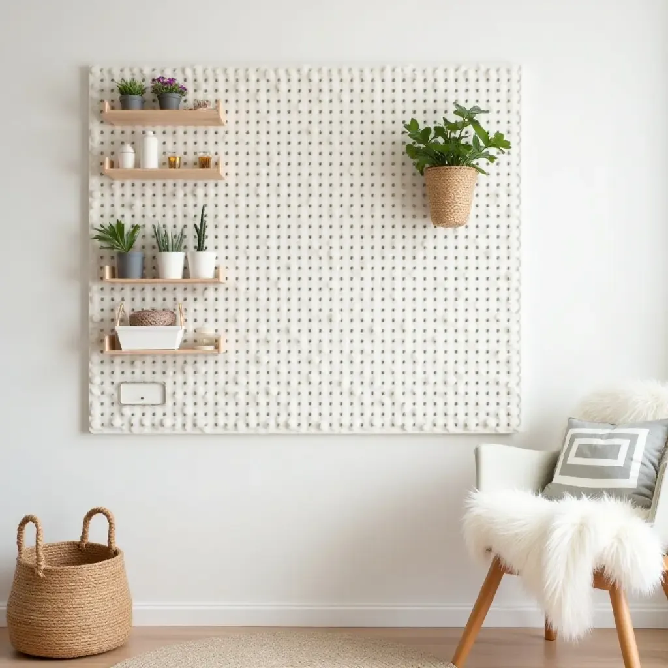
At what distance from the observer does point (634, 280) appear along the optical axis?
103 inches

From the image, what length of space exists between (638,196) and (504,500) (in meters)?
1.22

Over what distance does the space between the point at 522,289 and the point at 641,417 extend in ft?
1.93

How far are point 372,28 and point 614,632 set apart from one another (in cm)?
219

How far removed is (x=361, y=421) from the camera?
2.57 metres

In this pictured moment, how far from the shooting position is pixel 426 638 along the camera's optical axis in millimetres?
2457

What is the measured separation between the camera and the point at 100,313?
258cm

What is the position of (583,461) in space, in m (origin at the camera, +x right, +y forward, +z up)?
(0.72, 2.20, -0.37)

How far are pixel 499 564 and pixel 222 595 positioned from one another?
1.02 meters

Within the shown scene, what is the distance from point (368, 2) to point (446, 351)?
123cm

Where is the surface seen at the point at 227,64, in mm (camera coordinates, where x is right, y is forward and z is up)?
(-363, 2590, 921)

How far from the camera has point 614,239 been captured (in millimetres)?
2604

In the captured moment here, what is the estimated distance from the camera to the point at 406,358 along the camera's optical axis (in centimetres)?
258

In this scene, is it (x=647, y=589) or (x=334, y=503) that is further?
(x=334, y=503)

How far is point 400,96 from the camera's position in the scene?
257 cm

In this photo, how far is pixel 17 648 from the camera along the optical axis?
2309mm

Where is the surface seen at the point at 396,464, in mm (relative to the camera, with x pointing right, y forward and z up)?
(214, 2596, -448)

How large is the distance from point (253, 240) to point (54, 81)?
34.5 inches

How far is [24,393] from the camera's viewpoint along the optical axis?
2.60 metres

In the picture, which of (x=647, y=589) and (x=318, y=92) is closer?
(x=647, y=589)
